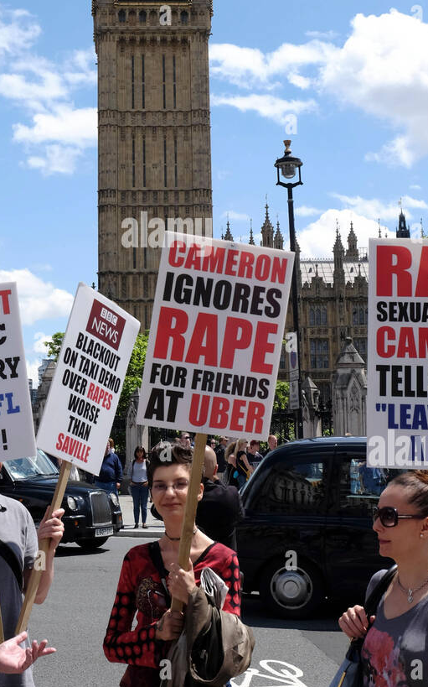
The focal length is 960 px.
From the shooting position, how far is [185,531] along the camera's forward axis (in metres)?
3.02

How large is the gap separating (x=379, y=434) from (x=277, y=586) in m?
5.99

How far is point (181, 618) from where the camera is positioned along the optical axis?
9.72ft

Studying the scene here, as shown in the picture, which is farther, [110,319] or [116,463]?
[116,463]

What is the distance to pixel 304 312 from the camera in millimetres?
76530

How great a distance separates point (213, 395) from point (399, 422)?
2.20 feet

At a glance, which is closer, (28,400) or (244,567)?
(28,400)

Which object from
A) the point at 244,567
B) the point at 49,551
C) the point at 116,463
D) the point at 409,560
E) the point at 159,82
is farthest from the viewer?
the point at 159,82

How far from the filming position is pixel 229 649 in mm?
2931

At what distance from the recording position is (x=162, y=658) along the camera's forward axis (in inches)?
123

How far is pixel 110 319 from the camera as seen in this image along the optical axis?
4.15 m

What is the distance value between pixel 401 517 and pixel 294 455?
6314 millimetres

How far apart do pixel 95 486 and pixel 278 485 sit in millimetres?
5661

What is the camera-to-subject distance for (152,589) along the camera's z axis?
10.5 feet

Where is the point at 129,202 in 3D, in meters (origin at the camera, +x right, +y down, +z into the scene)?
(-6.27, -10.44, 70.58)

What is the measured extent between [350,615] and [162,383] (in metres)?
1.02

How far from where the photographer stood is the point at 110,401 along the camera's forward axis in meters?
4.18

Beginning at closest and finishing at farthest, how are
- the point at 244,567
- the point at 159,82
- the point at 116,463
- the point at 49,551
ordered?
the point at 49,551 < the point at 244,567 < the point at 116,463 < the point at 159,82

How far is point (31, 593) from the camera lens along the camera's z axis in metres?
3.48

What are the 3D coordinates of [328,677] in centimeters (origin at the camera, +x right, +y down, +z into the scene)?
(81, 236, 708)

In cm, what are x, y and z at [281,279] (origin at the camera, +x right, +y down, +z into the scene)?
(25, -23, 353)

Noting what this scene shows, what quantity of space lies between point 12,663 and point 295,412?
17.9 metres
